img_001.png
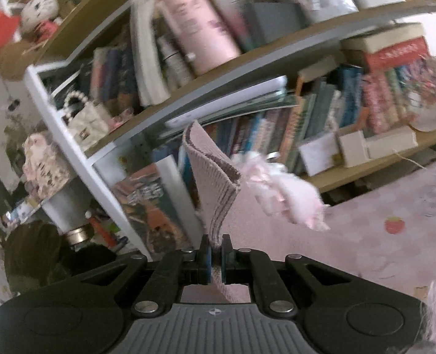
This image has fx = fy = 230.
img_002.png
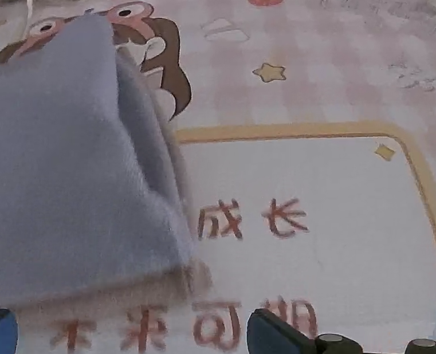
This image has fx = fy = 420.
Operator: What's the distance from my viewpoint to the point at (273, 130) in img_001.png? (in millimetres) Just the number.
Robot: 479
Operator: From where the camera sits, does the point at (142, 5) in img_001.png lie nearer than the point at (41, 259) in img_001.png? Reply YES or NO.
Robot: YES.
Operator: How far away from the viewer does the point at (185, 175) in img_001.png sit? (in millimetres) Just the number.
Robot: 538
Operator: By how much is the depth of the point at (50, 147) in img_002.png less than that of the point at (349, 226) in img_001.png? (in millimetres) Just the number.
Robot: 145
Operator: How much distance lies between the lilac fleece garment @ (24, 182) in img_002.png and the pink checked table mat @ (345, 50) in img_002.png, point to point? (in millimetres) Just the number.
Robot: 285
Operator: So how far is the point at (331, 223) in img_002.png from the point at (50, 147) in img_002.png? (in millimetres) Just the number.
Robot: 160
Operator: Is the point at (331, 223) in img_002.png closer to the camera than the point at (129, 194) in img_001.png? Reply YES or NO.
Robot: YES.
